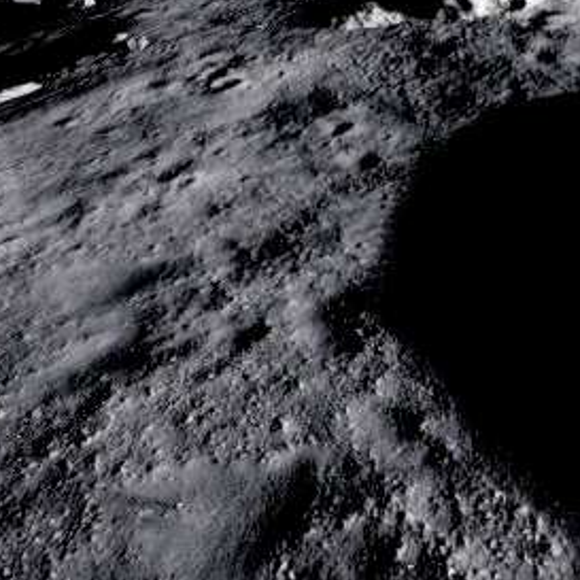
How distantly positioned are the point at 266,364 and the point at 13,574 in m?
2.88

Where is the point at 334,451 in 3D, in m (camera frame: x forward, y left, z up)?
(5.92, -0.35, -1.29)

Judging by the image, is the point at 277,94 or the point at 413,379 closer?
the point at 413,379

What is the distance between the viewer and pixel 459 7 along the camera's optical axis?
20.5 m

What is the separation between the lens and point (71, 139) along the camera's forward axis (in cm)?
1398

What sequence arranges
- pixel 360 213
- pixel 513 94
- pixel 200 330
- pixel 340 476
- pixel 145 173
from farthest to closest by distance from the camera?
pixel 513 94, pixel 145 173, pixel 360 213, pixel 200 330, pixel 340 476

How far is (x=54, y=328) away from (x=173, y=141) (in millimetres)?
6609

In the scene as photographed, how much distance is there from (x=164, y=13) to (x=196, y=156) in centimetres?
1481

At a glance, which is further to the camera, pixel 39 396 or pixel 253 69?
pixel 253 69

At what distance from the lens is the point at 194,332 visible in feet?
24.6

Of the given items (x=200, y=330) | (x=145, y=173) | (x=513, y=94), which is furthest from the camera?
(x=513, y=94)

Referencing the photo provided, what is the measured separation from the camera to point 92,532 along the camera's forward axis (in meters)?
5.29

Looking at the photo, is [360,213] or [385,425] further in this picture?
[360,213]

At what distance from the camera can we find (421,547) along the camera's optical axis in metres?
5.12

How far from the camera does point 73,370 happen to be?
698 cm

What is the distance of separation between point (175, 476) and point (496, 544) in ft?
7.96

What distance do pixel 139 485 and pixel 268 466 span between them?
1.05 meters

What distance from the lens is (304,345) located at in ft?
23.7

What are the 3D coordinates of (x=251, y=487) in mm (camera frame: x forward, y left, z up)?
(5598, 320, -1501)

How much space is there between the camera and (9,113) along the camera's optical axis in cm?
1636

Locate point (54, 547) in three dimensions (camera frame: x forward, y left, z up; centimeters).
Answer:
(522, 175, -185)

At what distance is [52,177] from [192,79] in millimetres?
6601

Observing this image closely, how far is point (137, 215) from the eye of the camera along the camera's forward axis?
34.3 ft
